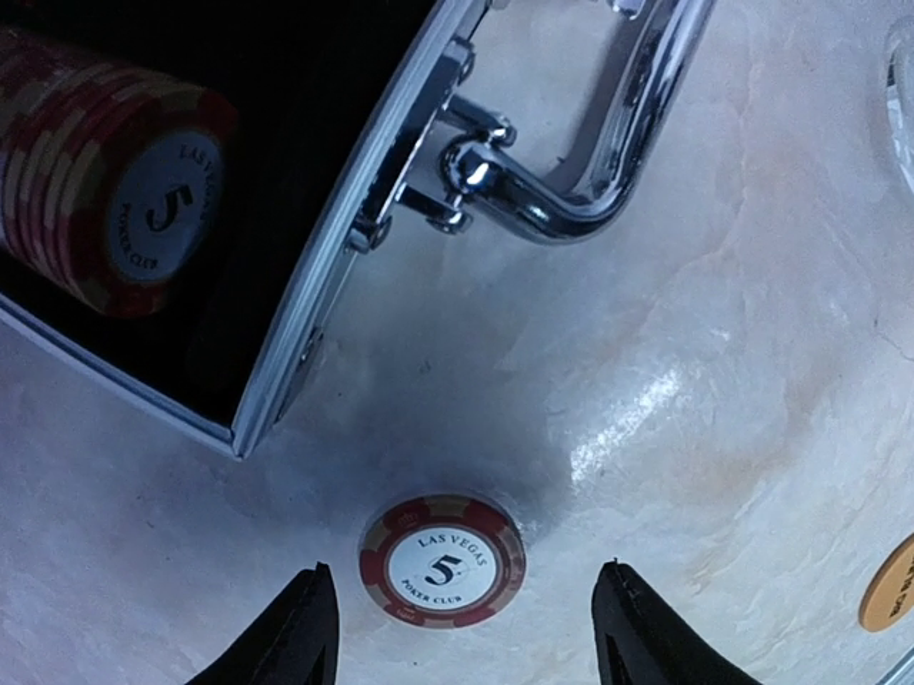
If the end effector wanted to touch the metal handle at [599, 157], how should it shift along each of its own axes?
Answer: 0.025 metres right / 0.080 metres up / 0.032 metres forward
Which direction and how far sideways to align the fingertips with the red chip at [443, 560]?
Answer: 0.005 metres left
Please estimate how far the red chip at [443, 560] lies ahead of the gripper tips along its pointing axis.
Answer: 0.015 metres
